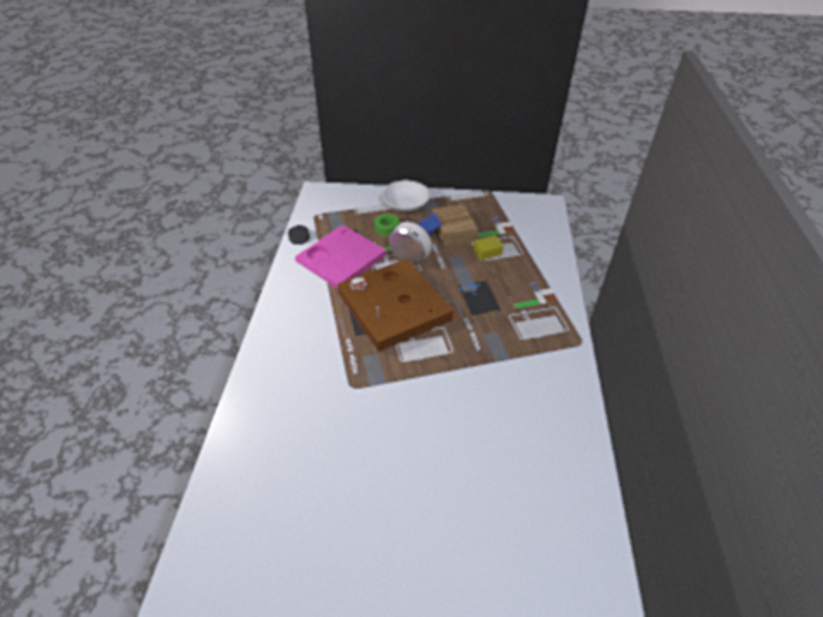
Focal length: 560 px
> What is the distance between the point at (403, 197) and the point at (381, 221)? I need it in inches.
4.4 inches.
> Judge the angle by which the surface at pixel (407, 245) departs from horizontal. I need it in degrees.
89 degrees.
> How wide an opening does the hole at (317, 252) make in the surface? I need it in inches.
1.8 inches.
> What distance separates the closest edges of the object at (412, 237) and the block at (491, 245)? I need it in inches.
3.9 inches.
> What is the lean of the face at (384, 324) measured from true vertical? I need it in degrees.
90 degrees.
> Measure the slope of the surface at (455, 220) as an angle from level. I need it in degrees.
0 degrees.
